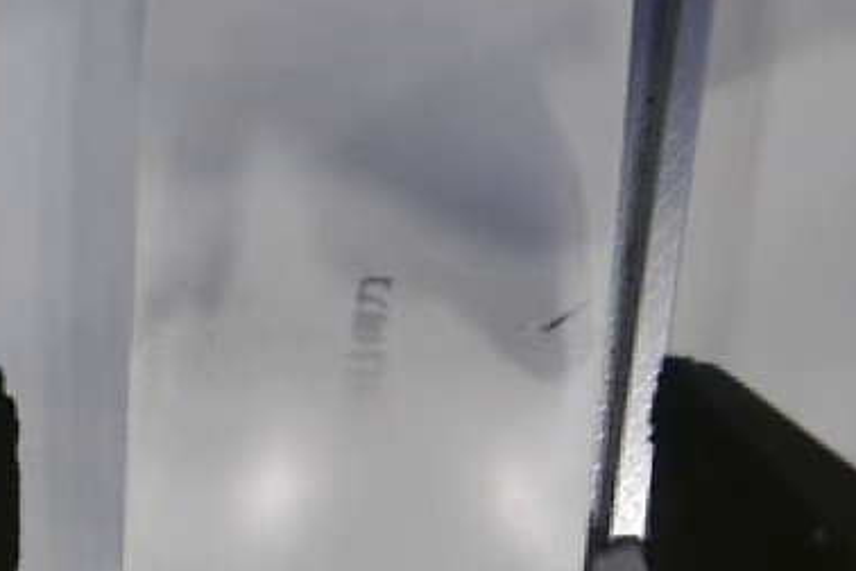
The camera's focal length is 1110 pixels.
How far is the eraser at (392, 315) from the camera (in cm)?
14.3
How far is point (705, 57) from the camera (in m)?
0.168
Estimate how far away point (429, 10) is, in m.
0.141
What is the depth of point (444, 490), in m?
0.146
